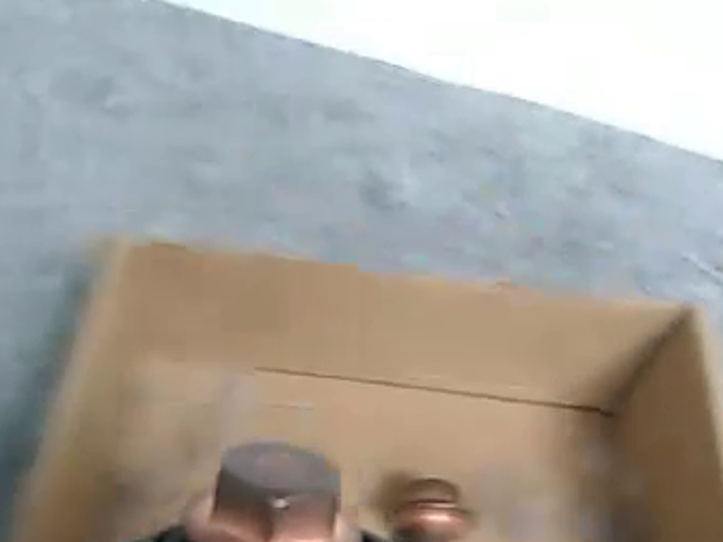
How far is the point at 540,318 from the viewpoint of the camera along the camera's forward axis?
264mm

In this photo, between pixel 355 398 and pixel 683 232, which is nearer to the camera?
pixel 355 398

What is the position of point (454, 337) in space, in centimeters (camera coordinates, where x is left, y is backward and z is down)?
(-2.6, -27.1, 1.9)

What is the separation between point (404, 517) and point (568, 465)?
54 millimetres

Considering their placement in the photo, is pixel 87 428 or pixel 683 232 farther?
pixel 683 232

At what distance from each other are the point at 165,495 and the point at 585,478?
0.118 metres

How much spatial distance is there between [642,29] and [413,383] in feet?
0.536

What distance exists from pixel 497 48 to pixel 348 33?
59 millimetres

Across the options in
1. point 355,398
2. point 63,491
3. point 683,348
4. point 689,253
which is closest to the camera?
point 63,491

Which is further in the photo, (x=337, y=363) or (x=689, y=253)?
(x=689, y=253)

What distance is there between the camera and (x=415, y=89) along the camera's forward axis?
0.401 metres

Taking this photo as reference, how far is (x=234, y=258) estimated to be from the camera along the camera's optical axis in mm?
250

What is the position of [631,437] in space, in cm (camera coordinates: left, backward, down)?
(-7.6, -27.5, 4.7)

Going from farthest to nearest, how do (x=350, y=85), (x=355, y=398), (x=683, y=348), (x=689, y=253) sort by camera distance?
(x=350, y=85)
(x=689, y=253)
(x=355, y=398)
(x=683, y=348)

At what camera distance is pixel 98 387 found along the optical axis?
0.243 meters

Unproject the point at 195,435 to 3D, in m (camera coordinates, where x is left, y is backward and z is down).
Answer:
(0.047, -0.270, 0.046)

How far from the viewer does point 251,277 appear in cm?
25.5

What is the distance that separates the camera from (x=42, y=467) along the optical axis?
8.35 inches

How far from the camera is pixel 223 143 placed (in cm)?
36.6

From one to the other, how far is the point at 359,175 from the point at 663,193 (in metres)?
0.115

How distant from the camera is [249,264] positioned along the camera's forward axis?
25.1 cm

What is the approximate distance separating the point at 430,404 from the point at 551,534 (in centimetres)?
5.1

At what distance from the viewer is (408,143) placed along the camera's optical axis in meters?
0.379
